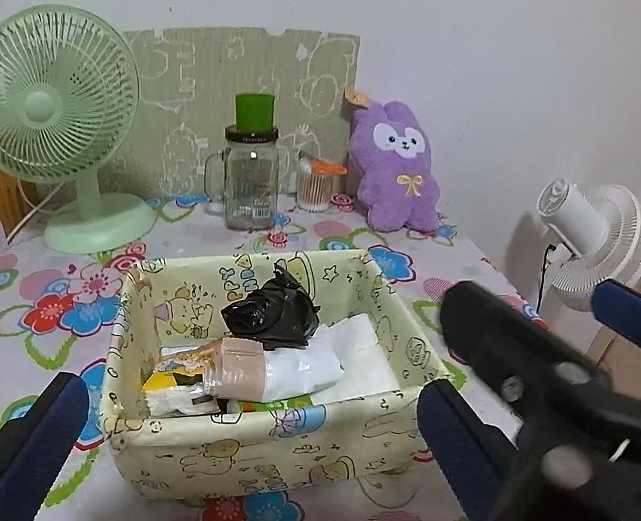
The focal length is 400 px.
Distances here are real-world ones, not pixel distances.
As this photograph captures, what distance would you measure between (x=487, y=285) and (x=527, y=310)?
2.60 inches

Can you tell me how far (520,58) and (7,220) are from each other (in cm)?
103.1

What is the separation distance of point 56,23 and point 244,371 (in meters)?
0.389

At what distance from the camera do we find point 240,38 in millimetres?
544

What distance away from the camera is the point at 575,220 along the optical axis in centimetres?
67.6

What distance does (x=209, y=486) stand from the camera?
208 mm

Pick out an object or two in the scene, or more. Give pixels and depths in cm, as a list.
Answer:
- crumpled black plastic bag (271,314): 23.7 cm
- green desk fan (53,116): 32.9 cm
- pale yellow cartoon-print fabric box (266,445): 19.6 cm
- beige roll (244,371): 22.0 cm
- small toothpick jar (318,190): 62.3 cm
- purple plush bunny (395,167): 58.7 cm

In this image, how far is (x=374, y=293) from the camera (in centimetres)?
30.9

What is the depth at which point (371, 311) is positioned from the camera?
1.021 ft

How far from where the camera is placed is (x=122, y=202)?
55.5 centimetres

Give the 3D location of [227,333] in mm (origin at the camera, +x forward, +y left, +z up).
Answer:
(330, 79, -63)

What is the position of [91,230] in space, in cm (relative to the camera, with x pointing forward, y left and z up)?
(47.9, 31.2, 4.2)

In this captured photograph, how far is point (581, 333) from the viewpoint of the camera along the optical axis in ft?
4.131

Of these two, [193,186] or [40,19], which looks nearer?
[40,19]

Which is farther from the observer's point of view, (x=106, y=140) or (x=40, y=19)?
(x=106, y=140)

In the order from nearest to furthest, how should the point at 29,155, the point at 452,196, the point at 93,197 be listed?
the point at 29,155 < the point at 93,197 < the point at 452,196

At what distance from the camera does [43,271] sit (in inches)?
16.35

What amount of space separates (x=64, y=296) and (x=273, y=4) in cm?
52.0
